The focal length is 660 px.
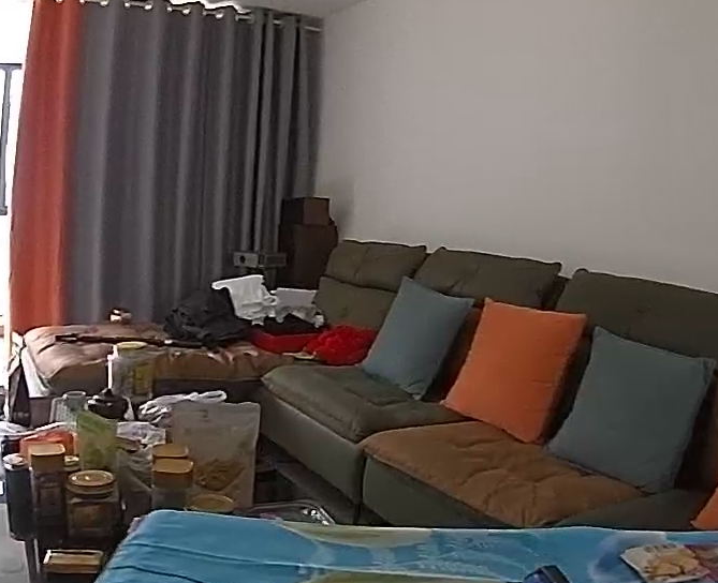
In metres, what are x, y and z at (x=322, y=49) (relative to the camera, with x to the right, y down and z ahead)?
(-0.194, -1.610, 4.180)

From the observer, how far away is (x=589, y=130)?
242.2 cm

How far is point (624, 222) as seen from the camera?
2.275 meters

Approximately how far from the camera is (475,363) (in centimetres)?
219.8

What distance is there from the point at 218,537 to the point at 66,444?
977mm

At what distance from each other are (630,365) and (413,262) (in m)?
1.348

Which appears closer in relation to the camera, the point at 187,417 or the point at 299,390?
the point at 187,417

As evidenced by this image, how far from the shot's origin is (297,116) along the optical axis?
416.6cm

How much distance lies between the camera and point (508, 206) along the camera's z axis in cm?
279.2

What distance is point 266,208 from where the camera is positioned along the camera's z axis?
4.106 m

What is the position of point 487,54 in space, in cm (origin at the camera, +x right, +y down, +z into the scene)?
(62.7, -111.9, 292.8)

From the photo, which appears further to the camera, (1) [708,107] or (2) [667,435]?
(1) [708,107]

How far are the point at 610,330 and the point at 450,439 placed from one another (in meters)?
0.631

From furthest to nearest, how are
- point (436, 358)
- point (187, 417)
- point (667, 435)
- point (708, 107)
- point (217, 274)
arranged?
point (217, 274) > point (436, 358) > point (708, 107) > point (667, 435) > point (187, 417)

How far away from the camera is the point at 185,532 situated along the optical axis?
469mm

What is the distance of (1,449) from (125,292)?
2421mm

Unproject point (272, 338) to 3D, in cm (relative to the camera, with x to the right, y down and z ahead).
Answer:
(-38.2, 20.4, 288.8)

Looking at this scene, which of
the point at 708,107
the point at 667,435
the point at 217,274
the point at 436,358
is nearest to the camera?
the point at 667,435

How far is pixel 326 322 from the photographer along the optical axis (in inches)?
124.27

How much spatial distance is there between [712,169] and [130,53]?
3.121 metres

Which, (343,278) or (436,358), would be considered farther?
(343,278)

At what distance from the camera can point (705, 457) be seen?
155.5 cm

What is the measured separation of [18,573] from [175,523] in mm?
638
